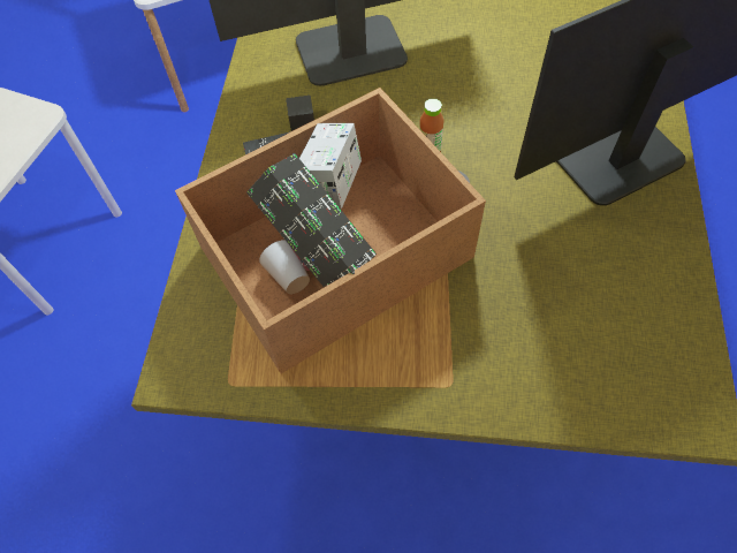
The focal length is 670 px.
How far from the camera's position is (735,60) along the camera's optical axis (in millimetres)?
1225

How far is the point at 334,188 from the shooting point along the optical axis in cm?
106.0

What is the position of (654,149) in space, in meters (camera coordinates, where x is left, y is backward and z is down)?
(-0.557, -1.301, -0.248)

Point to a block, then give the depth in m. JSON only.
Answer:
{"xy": [299, 111], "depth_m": 1.324}

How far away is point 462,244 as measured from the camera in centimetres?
113.0

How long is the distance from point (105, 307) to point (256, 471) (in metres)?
0.698

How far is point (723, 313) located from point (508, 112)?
40.55 inches

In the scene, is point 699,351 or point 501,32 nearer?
point 699,351

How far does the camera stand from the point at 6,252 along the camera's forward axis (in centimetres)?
211.3

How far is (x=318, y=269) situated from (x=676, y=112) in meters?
0.842

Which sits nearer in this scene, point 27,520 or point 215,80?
point 27,520

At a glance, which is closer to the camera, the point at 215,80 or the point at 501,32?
the point at 501,32

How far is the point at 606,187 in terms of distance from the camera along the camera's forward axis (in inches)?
49.55

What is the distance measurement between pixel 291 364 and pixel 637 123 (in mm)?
728

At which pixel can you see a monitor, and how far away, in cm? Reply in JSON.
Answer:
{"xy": [320, 42], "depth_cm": 147.9}

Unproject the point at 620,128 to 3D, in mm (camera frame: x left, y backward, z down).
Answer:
(-455, -1210, -268)

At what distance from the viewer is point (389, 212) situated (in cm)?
125.2

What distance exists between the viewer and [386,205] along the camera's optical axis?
4.134 feet

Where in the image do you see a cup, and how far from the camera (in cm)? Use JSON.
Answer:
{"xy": [285, 266], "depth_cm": 113.1}

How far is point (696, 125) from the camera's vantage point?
2292 millimetres

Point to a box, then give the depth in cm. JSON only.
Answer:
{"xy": [333, 158], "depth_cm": 105.9}
